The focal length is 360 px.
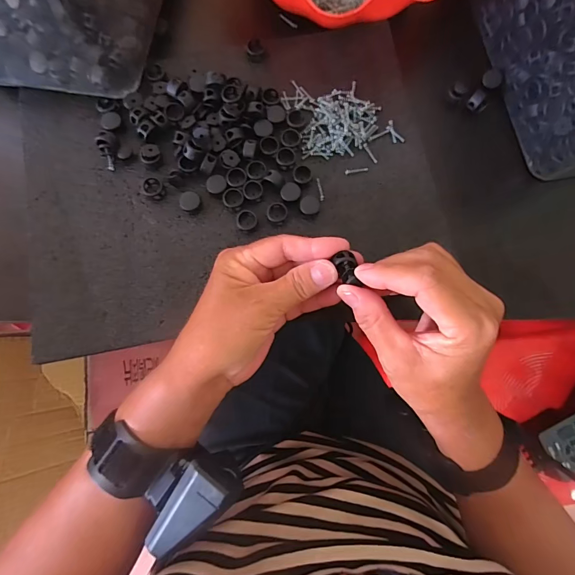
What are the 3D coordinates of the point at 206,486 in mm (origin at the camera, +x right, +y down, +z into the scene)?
(-48, 118, 213)

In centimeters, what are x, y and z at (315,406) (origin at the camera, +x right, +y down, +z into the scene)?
(3.4, 14.5, 43.8)

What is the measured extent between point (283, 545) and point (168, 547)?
0.275ft

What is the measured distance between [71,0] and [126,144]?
0.11 meters

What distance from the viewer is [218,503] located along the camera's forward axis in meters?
0.21

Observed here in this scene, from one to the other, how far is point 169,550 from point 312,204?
258mm

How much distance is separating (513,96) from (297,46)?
0.654 feet

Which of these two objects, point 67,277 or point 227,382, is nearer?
point 227,382

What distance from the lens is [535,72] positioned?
0.29 meters

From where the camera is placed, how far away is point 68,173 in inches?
11.84

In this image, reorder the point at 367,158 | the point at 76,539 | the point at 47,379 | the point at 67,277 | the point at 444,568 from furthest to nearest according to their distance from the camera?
the point at 47,379 > the point at 367,158 > the point at 67,277 > the point at 444,568 > the point at 76,539

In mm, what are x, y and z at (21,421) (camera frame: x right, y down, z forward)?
(-323, 162, 435)

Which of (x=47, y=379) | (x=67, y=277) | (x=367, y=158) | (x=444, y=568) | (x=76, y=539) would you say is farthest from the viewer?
(x=47, y=379)

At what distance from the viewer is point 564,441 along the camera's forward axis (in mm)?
509

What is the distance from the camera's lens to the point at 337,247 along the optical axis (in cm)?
23.2

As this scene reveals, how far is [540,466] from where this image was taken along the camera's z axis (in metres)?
0.54

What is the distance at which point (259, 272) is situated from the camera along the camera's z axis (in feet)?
0.80

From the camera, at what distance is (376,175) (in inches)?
12.10

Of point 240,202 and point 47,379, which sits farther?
point 47,379

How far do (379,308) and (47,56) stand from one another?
1.081 ft

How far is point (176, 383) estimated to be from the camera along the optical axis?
215 millimetres

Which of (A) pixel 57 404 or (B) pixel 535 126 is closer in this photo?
(B) pixel 535 126

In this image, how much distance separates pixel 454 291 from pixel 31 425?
504 millimetres
